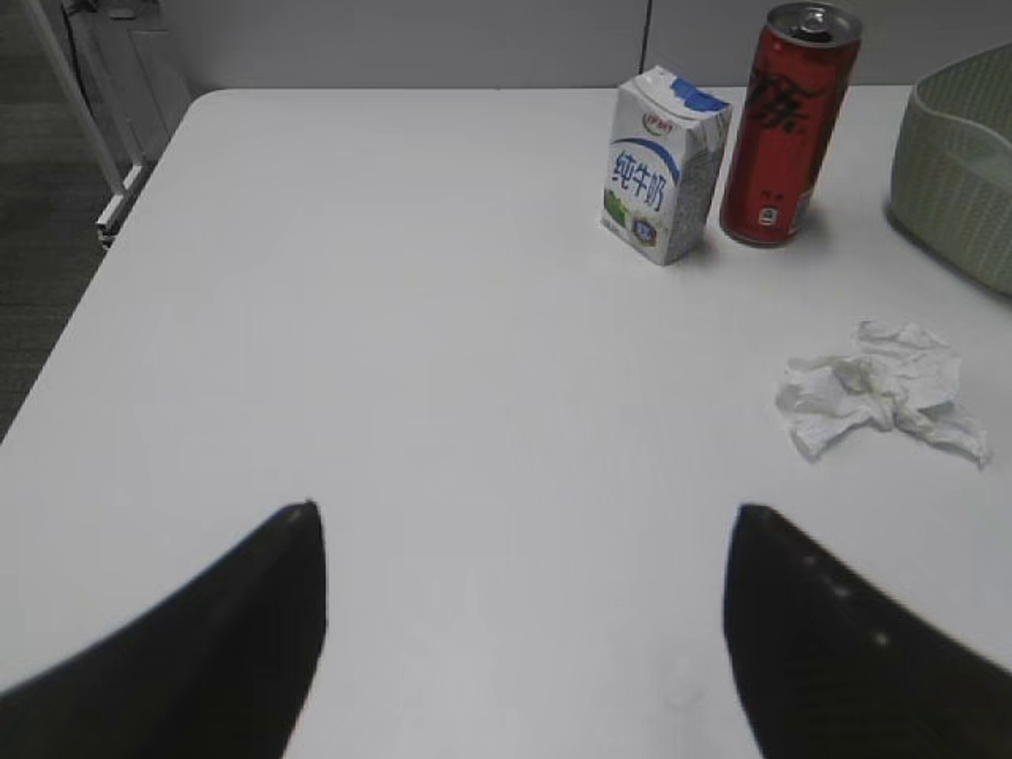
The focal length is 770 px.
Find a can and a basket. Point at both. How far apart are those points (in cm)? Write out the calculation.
Can: pixel (810, 40), depth ≈ 43.5 cm
Basket: pixel (954, 149), depth ≈ 46.9 cm
Gap across the image ≈ 11.2 cm
Depth gap = 46.9 - 43.5 = 3.4 cm
Distance = √(gap across the image² + depth gap²) = √(11.2² + 3.4²) = 11.7 cm
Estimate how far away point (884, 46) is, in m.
0.662
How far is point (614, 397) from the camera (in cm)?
44.1
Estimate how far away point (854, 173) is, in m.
0.592
